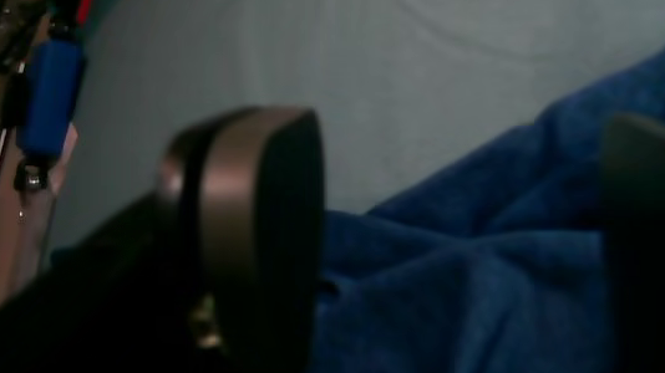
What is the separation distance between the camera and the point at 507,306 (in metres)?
0.185

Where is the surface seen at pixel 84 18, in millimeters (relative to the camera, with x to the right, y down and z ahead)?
(-265, -186, 809)

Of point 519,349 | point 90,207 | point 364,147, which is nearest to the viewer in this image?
point 519,349

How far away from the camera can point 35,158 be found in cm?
77.2

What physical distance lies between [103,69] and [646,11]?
1.938 ft

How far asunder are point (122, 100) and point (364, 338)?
466mm

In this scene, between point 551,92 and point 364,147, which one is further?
point 364,147

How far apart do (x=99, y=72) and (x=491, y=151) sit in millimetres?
571

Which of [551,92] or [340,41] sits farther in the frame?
[340,41]

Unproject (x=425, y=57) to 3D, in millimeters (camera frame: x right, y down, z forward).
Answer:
(40, -54, 284)

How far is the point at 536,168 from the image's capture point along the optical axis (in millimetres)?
202

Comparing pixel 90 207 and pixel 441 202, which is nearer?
pixel 441 202

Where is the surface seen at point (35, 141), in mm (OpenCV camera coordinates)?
(-290, -46, 751)

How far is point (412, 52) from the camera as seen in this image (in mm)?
292

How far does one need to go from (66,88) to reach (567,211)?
671 mm

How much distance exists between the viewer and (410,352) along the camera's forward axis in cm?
20.7

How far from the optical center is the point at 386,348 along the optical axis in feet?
0.694

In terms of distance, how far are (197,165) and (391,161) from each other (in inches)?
8.00

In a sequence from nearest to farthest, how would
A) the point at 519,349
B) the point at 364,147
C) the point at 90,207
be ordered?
the point at 519,349 < the point at 364,147 < the point at 90,207

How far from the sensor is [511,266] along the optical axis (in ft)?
0.611

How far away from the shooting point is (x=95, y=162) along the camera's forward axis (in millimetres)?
641

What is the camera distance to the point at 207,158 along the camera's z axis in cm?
8.8

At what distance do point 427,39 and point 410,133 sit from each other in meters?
0.042
